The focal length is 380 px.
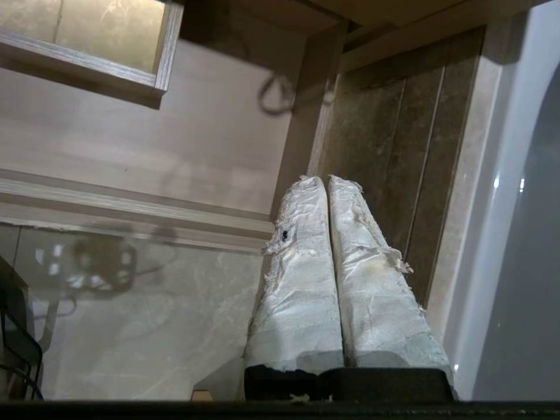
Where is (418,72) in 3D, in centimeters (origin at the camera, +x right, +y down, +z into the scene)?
(21.3, -21.2, 57.2)

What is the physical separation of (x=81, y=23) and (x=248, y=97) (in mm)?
271

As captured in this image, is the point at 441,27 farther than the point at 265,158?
No

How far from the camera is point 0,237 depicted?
2.525 feet

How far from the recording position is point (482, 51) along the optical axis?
48.0cm

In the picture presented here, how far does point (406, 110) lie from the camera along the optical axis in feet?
1.93

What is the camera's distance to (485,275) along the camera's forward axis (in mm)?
499

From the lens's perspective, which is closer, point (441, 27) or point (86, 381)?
point (441, 27)

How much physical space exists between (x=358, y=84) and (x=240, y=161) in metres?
0.27

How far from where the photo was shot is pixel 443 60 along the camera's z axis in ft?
1.74

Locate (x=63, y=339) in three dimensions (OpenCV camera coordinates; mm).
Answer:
(-475, 283, 836)

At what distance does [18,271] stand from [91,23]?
0.53m

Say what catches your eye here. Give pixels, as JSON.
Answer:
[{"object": "white bathtub", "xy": [559, 205]}]

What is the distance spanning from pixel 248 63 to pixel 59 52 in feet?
0.97

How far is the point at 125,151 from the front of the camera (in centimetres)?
60.7

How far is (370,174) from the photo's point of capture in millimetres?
645

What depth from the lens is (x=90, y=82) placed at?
0.56m

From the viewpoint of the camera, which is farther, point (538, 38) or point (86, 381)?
point (86, 381)
